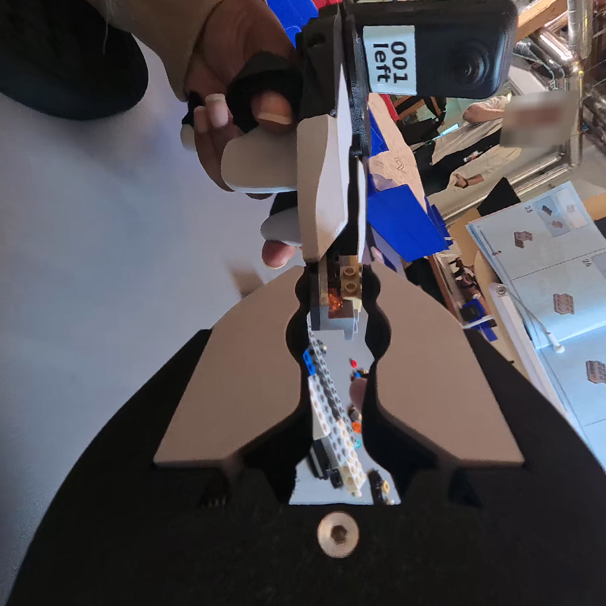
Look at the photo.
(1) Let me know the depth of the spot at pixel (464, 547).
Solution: 0.047 metres
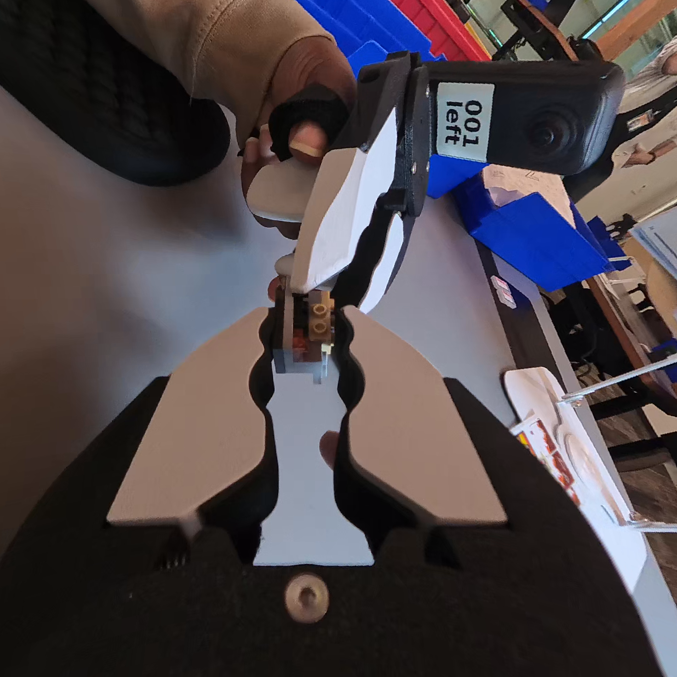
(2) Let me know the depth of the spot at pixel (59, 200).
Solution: 0.172 metres
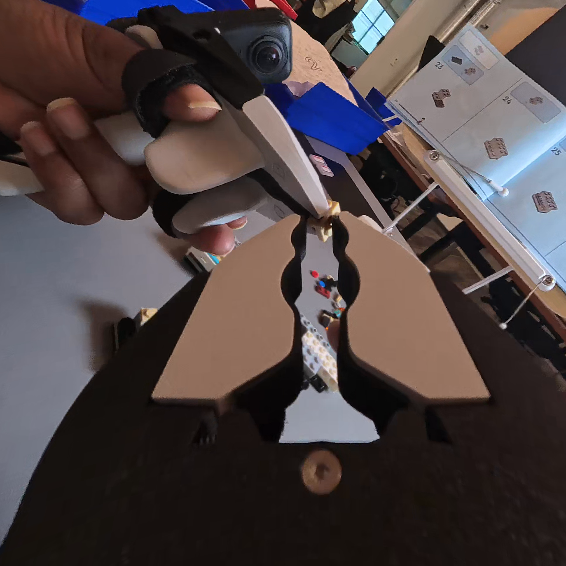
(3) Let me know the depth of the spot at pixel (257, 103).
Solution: 0.129 metres
